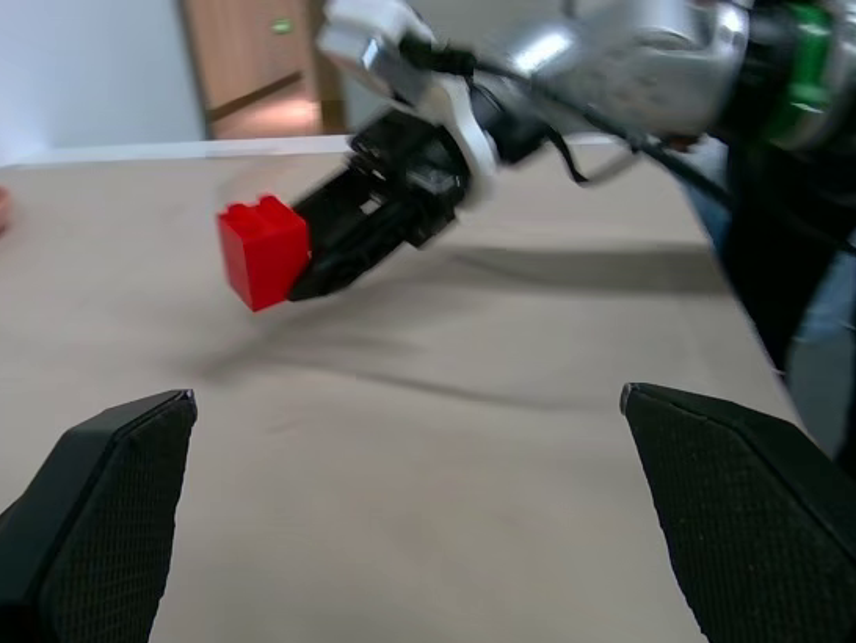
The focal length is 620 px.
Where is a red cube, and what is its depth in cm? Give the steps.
Pixel: (264, 236)
Endpoints: (255, 206), (280, 301)
Span in pixels = √((280 − 255)² + (301 − 206)²) = 98 px
Actual span ≈ 4.4 cm
Distance = focal length × actual span / span in pixels = 620 × 4.4 / 98 = 27.8 cm
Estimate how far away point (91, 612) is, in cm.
6.4
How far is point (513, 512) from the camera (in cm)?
21.3
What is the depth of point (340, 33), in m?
0.25
